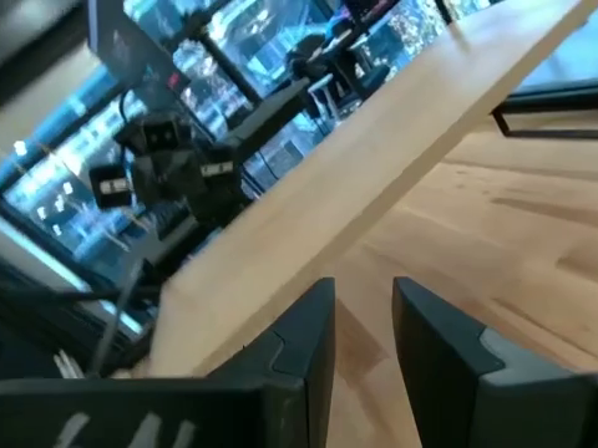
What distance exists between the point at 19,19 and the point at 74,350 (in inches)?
147.78

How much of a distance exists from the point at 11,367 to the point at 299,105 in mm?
927

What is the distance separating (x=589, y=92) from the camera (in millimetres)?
390

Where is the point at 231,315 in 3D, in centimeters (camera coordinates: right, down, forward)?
(-3.9, 5.3, 23.7)

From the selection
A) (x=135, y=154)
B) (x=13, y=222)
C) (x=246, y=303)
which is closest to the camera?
(x=246, y=303)

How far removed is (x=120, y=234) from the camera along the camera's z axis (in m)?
3.738

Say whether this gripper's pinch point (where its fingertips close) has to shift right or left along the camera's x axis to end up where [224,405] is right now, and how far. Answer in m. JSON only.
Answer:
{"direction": "left", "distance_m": 0.025}

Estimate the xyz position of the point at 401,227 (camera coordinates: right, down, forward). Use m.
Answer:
(0.124, 0.004, 0.476)

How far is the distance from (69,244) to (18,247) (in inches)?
14.76

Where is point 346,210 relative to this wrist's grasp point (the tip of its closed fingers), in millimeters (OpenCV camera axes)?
(10, -26, 129)

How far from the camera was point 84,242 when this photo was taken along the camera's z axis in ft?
12.336

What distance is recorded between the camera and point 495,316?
0.966 feet

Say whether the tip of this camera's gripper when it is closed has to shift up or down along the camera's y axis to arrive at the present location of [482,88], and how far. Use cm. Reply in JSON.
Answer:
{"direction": "up", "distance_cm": 10.0}

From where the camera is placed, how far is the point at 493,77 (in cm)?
23.5

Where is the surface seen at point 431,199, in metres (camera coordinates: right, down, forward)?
(0.162, -0.030, 0.480)

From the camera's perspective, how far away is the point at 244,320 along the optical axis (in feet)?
0.722

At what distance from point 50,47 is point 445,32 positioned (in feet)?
13.432

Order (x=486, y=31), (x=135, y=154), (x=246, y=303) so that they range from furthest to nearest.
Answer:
(x=135, y=154) → (x=486, y=31) → (x=246, y=303)

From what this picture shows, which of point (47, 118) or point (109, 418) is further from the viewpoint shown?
point (47, 118)

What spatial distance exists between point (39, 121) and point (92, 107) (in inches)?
17.32

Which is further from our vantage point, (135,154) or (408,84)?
(135,154)

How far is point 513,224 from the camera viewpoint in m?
0.352

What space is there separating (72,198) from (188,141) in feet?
11.739

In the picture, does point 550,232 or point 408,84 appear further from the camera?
point 408,84

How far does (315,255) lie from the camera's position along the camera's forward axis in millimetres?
221

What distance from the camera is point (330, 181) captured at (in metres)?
0.298

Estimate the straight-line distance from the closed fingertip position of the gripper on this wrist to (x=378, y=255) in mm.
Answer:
365
